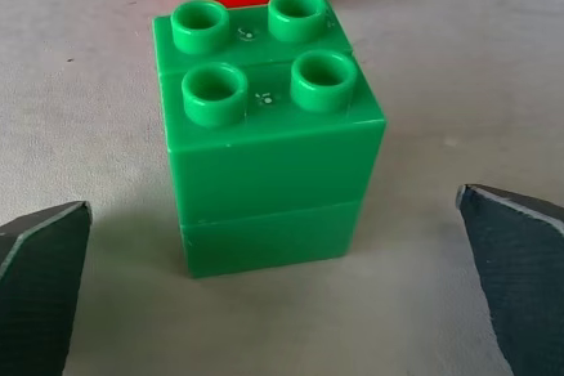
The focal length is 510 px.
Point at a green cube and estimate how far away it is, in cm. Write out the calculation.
Location: (273, 117)
Endpoints: (167, 139), (377, 104)
Size in the image = sqrt((377 - 167)**2 + (139 - 104)**2) = 213 px
Real size ~ 3.1 cm
Depth = focal length * real size / size in the image = 510 * 3.1 / 213 = 7.4 cm
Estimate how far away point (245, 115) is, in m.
0.074
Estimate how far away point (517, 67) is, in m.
0.127
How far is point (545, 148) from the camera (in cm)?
11.2
